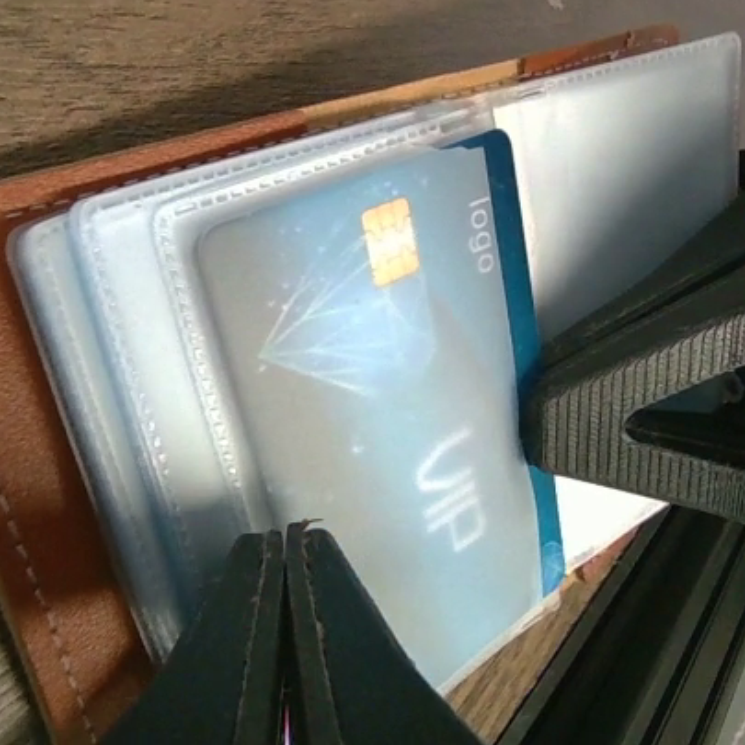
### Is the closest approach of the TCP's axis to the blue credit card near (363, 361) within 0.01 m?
No.

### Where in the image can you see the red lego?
Red lego not found.

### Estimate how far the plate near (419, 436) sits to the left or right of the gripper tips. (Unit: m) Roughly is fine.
No plate in this image.

